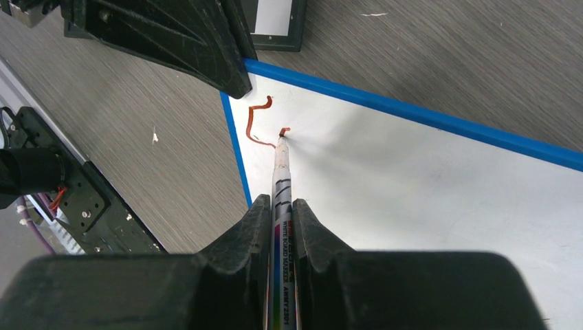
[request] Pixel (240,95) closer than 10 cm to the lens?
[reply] no
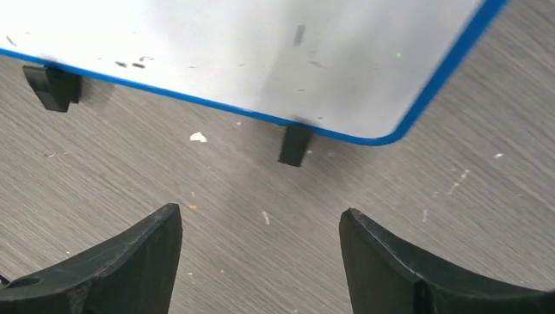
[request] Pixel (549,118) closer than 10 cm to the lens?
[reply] no
